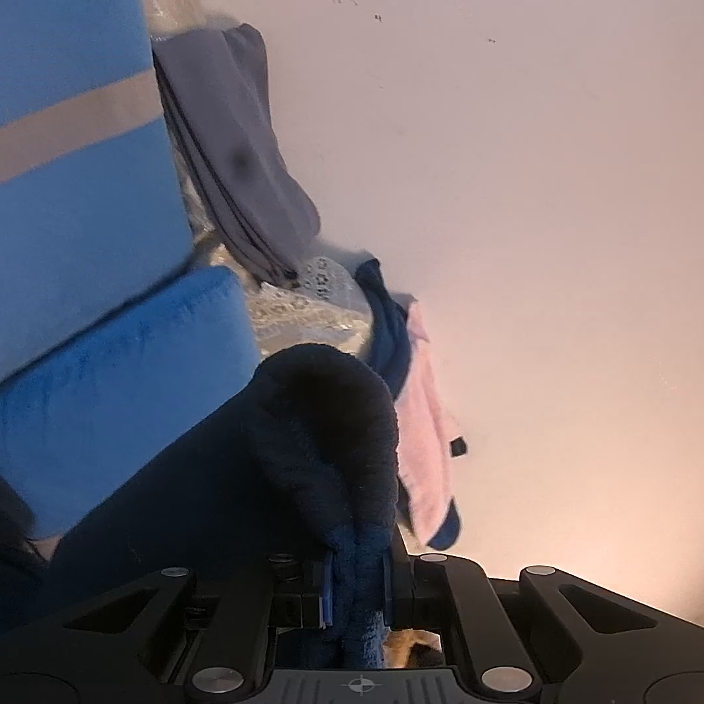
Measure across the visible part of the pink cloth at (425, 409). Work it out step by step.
Actual size ≈ 34.3 cm
Edge pixels: (420, 307), (433, 535)
Size in the image = sqrt((433 - 420)^2 + (535 - 307)^2) = 228 px
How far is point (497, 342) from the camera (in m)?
0.81
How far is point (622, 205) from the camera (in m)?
0.69
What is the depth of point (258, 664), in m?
0.06
